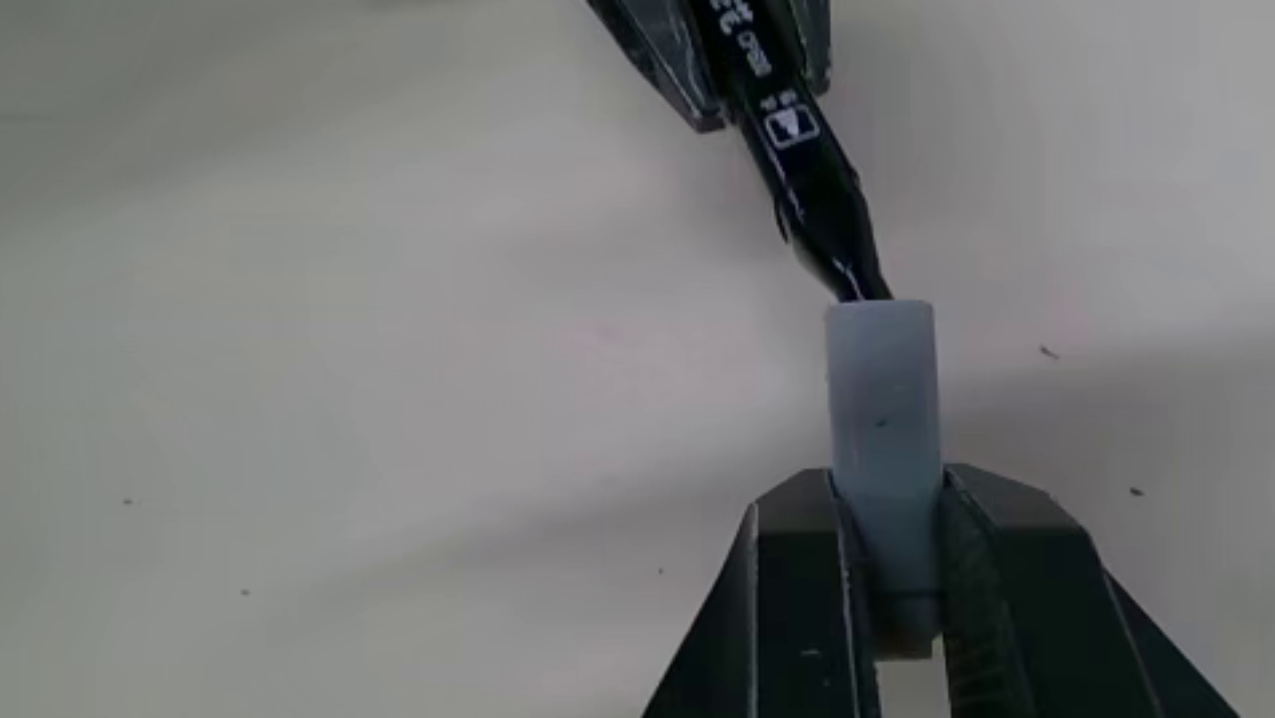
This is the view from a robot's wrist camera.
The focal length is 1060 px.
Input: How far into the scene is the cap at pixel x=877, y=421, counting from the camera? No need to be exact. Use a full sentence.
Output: The cap at pixel x=877, y=421 is at a depth of 0.10 metres.
